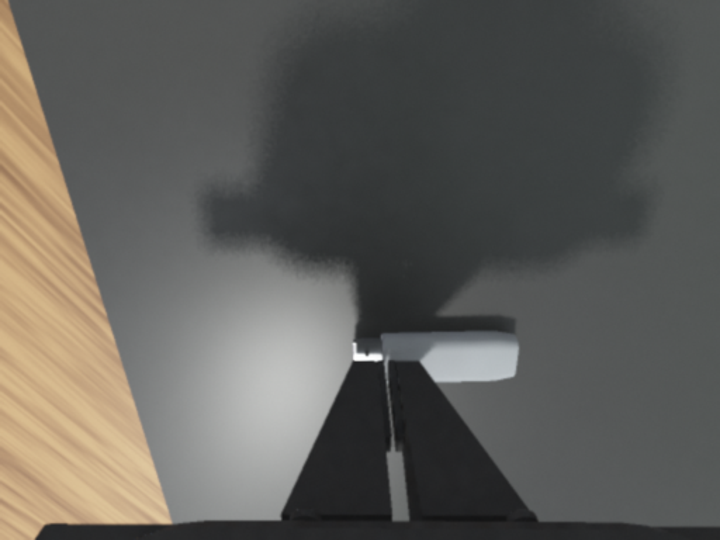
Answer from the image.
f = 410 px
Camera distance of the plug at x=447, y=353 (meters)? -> 0.126
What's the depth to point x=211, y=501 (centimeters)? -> 15.5
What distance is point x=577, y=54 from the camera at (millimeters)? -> 107
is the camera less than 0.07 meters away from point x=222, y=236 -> No.
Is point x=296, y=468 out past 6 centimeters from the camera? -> Yes.
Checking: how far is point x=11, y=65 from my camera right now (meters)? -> 0.105
